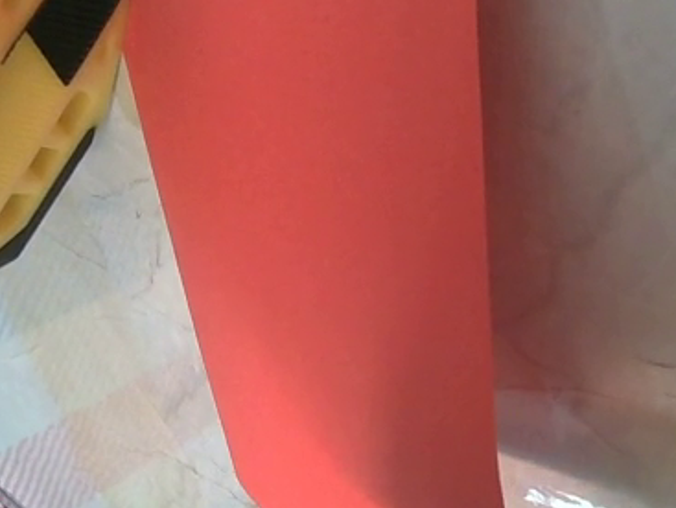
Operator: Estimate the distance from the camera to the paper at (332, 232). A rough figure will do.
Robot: 115 millimeters
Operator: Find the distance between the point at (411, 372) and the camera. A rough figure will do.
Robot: 114 millimeters
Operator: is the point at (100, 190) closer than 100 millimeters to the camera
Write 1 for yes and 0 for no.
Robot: 0
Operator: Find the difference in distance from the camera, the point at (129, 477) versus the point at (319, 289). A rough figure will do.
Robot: 162 millimeters
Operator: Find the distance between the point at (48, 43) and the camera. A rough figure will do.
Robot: 133 millimeters
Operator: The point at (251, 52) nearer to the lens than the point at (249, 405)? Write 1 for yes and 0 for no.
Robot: 1
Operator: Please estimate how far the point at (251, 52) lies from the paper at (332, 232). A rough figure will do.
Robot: 29 millimeters
